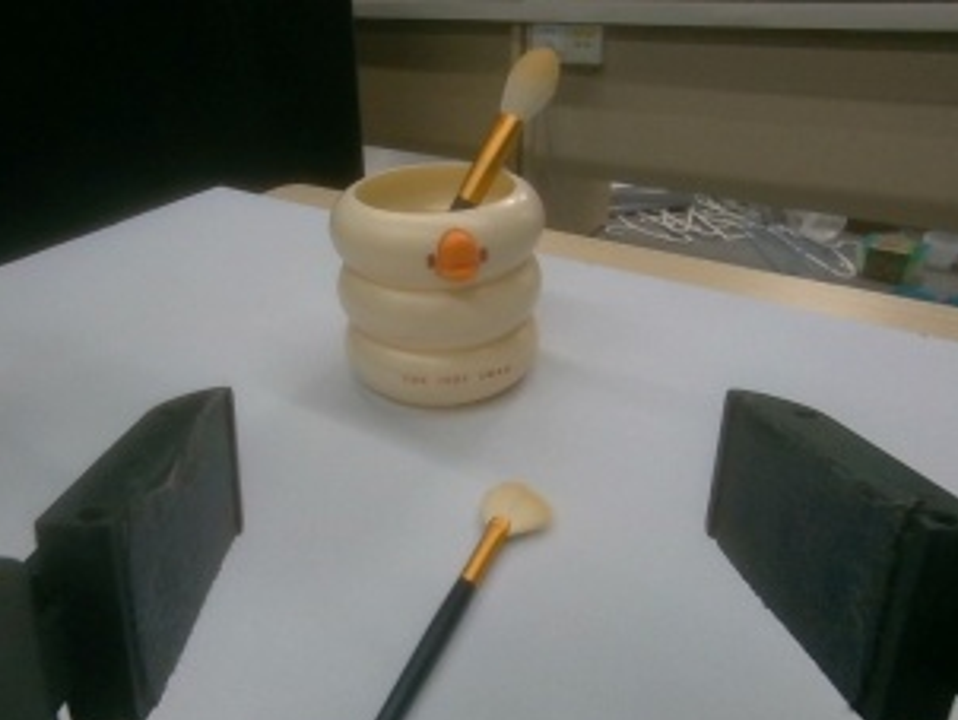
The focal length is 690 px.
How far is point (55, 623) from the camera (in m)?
0.064
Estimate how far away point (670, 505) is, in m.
0.279
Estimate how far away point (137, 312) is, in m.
0.457
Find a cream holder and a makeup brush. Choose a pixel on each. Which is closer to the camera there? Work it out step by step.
Cream holder: pixel (439, 280), depth ≈ 30.2 cm
Makeup brush: pixel (518, 515), depth ≈ 27.0 cm
Comparison: 27.0 < 30.2
Closer: makeup brush
